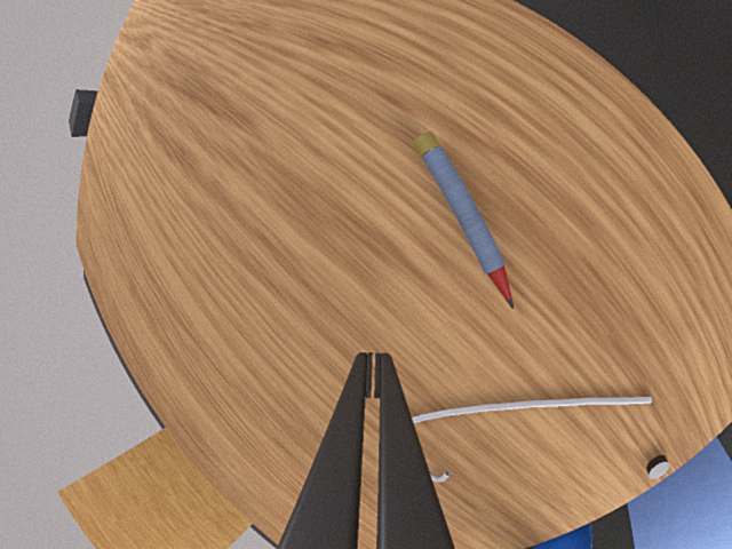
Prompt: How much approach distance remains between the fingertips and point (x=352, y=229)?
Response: 13.6 centimetres

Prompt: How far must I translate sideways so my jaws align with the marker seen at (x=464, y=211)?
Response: Right by 5.7 centimetres

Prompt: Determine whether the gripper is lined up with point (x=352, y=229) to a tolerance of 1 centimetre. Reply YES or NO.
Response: NO

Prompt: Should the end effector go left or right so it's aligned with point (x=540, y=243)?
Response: Right

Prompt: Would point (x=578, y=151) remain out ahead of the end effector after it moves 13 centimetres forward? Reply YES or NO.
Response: NO

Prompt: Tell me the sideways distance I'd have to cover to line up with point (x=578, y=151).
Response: Right by 13.6 centimetres

